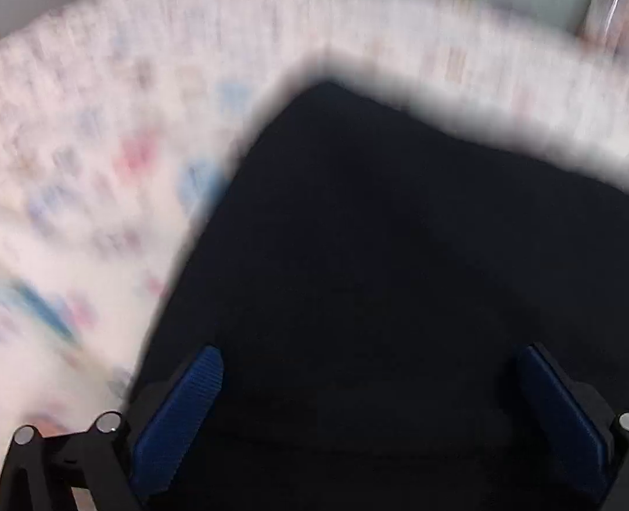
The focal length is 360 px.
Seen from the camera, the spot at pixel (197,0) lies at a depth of 575 mm.
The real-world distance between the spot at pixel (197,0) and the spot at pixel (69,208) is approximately 645 mm.
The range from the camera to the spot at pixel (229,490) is 93 mm.
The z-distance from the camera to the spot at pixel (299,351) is 118 mm.
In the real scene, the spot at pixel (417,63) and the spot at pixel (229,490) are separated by 458 mm, point to point.
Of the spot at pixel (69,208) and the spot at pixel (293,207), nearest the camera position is the spot at pixel (293,207).
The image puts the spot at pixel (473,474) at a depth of 90 mm.
